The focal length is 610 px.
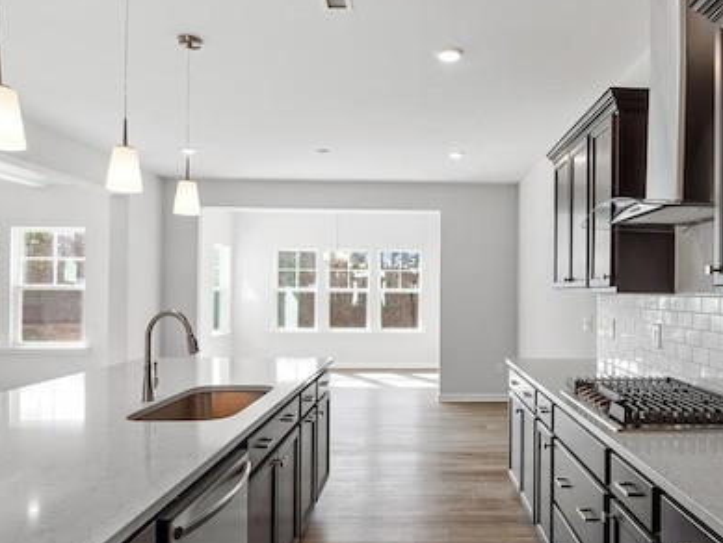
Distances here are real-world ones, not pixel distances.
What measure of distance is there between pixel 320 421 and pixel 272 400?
1.14 metres

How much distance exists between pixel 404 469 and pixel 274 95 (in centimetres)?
290

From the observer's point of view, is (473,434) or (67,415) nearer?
(67,415)

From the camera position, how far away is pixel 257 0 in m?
3.00

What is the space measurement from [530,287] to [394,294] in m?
4.11

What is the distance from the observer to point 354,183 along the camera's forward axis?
7660 millimetres

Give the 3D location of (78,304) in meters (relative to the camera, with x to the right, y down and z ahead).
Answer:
(-3.54, 0.42, 8.31)

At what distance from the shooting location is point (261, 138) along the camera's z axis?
572 cm

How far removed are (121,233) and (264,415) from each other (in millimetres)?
5172

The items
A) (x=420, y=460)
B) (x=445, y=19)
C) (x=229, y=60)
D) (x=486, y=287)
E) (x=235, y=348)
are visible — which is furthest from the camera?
(x=235, y=348)

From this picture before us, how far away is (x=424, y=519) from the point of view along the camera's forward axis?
3600 mm

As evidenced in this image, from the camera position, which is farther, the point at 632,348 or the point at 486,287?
the point at 486,287

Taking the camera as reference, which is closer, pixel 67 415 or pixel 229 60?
pixel 67 415

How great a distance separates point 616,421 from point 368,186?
590 centimetres

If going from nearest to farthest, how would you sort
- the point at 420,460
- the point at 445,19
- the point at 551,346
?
the point at 445,19 < the point at 420,460 < the point at 551,346

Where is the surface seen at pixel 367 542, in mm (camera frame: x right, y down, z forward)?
(40, 1478, 3330)

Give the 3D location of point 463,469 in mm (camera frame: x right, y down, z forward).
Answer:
(789, 1515, 4574)

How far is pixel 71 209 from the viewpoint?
8289mm

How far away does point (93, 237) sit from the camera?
27.2ft

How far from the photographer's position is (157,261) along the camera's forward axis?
25.2ft

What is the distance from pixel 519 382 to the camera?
371 centimetres

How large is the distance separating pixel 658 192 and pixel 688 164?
0.56 ft

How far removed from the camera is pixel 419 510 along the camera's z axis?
3.76 metres
